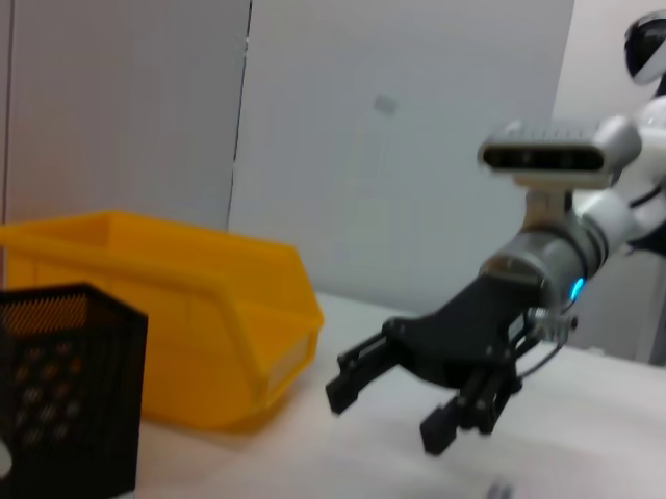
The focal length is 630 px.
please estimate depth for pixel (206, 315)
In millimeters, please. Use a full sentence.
The camera is separated from pixel (206, 315) by 423 mm.
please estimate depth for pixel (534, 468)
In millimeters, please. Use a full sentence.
The camera is separated from pixel (534, 468) by 467 mm.
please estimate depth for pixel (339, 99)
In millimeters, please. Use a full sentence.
The camera is separated from pixel (339, 99) by 824 mm.
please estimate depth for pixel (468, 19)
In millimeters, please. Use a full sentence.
The camera is separated from pixel (468, 19) by 769 mm.
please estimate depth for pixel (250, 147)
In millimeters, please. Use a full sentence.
The camera is separated from pixel (250, 147) by 863 mm.
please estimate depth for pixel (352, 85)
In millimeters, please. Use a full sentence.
The camera is separated from pixel (352, 85) by 816 mm.
